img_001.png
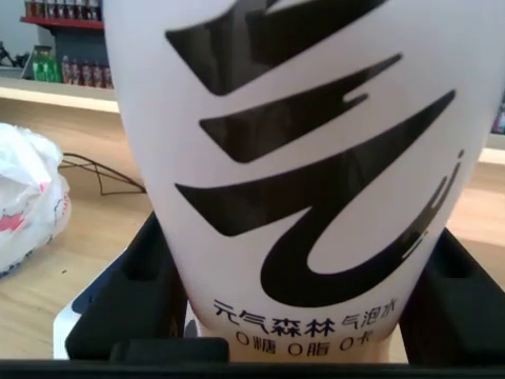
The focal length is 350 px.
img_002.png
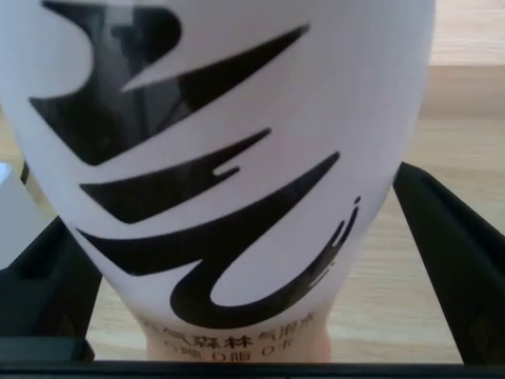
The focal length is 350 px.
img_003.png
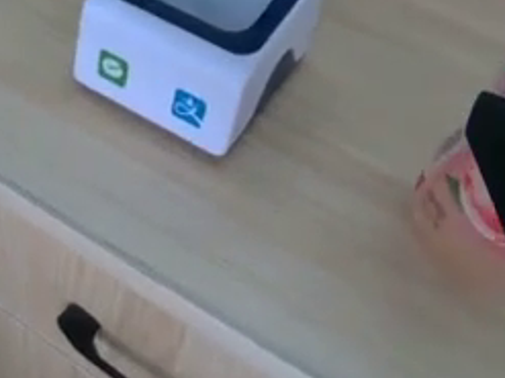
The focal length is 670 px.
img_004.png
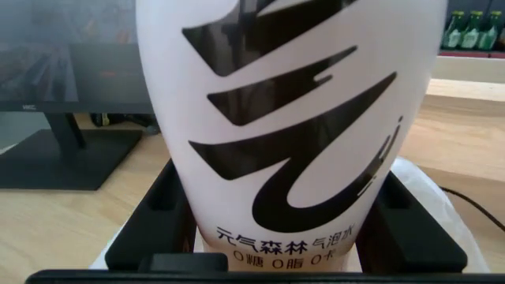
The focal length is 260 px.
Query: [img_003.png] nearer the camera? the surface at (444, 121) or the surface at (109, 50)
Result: the surface at (109, 50)
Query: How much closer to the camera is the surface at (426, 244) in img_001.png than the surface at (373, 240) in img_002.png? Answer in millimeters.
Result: 143 millimetres
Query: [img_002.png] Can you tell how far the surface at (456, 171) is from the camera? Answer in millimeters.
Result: ~264 millimetres
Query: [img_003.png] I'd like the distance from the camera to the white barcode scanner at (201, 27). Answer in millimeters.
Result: ~309 millimetres
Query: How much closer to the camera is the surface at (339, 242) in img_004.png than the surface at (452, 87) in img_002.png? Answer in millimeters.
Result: 279 millimetres
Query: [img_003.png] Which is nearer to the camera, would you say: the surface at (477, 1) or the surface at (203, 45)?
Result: the surface at (203, 45)
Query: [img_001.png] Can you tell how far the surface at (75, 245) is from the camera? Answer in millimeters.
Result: ~473 millimetres
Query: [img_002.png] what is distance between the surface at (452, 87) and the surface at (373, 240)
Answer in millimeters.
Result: ~236 millimetres
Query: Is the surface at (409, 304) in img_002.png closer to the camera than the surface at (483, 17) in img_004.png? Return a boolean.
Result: true
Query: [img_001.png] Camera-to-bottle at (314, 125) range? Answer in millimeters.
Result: ~50 millimetres
